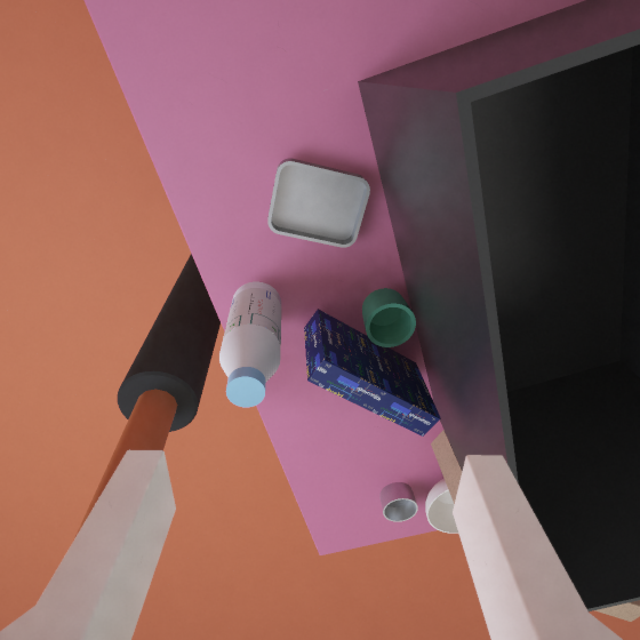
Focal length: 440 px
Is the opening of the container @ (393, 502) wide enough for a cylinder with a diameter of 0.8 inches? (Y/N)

Y

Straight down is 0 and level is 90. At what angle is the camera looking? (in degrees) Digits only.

30

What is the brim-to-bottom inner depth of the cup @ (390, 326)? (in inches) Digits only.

1.4

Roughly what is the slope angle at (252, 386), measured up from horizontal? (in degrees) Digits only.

0

